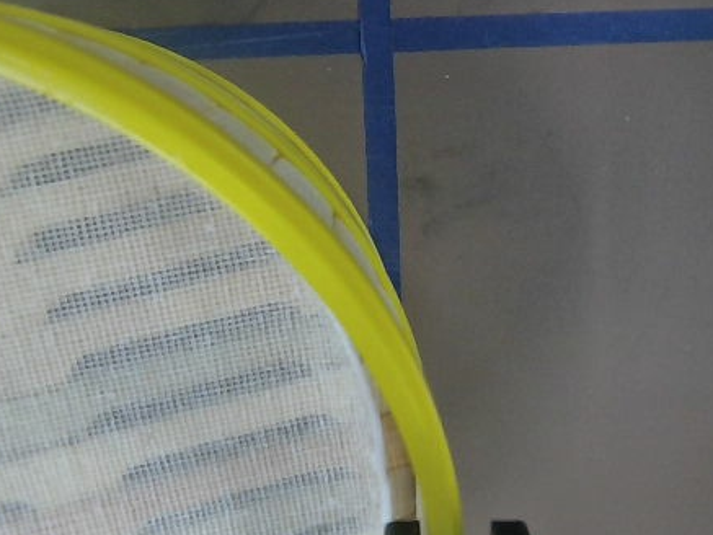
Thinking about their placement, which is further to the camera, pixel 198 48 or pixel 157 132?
pixel 198 48

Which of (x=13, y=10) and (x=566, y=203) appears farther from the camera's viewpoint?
(x=566, y=203)

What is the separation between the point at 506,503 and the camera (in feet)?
0.906

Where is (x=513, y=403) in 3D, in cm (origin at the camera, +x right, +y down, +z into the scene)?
(5.6, 4.9, 26.7)

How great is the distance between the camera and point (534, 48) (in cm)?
23.9

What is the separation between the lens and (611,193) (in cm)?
25.0

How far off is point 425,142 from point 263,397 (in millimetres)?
112

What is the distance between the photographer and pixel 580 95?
0.796ft

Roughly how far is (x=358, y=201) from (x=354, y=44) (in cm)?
4.9

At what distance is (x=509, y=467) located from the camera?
27.3 cm

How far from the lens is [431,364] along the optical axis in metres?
0.262

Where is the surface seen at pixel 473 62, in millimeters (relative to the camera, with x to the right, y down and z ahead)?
(37, -65, 239)

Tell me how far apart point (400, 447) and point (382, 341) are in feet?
0.129

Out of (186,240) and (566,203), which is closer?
(186,240)

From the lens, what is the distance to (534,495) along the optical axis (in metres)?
0.276

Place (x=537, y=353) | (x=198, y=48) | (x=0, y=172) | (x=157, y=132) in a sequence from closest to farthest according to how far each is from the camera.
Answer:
(x=157, y=132) → (x=0, y=172) → (x=198, y=48) → (x=537, y=353)

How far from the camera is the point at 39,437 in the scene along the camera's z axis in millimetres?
171

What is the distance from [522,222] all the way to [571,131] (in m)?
0.034

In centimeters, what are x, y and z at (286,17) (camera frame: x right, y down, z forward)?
(-2.1, -7.7, 23.5)

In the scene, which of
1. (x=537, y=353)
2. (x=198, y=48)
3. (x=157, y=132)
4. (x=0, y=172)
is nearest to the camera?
(x=157, y=132)

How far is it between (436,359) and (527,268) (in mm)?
45

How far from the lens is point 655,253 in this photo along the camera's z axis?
0.839 ft
